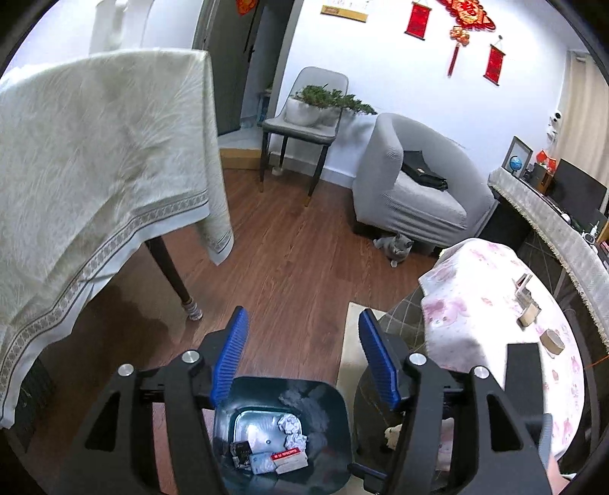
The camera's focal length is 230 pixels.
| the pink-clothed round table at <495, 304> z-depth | 25.6 cm |
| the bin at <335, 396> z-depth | 36.5 cm |
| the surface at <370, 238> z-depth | 126.7 cm |
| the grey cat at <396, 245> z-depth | 109.1 cm |
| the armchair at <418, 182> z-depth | 111.6 cm |
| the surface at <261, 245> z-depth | 103.7 cm |
